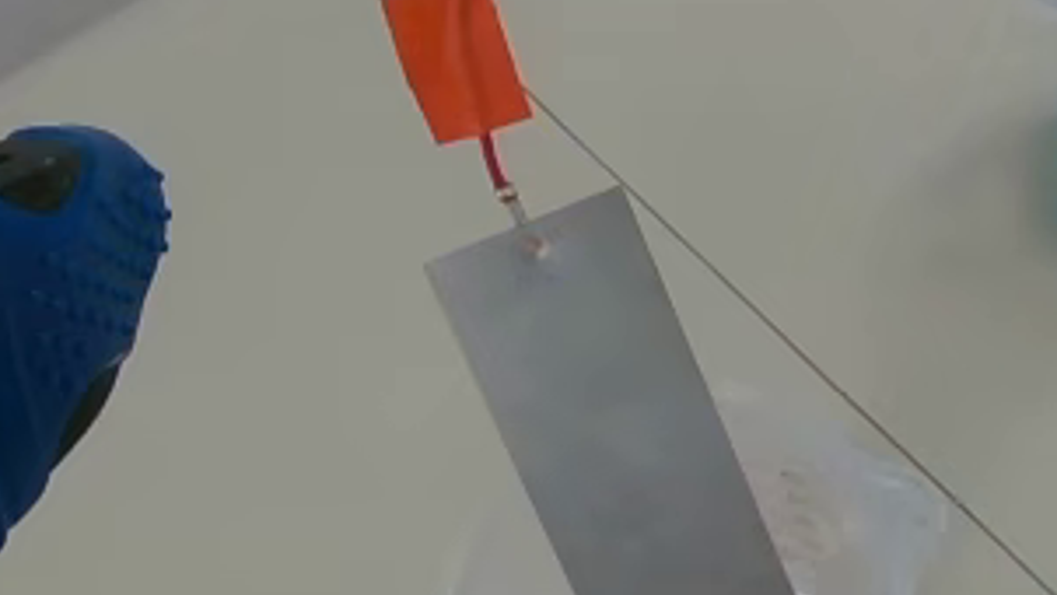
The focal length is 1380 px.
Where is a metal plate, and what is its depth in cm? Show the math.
Location: (558, 306)
Opposite edges: (558, 554), (742, 477)
Apparent size = √((742 − 558)² + (554 − 477)²) = 199 px
True size ≈ 4.2 cm
Distance = focal length × true size ÷ apparent size = 1380 × 4.2 ÷ 199 = 29.1 cm
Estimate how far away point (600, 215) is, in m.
0.281
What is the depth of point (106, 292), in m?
0.105
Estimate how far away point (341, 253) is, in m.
0.470
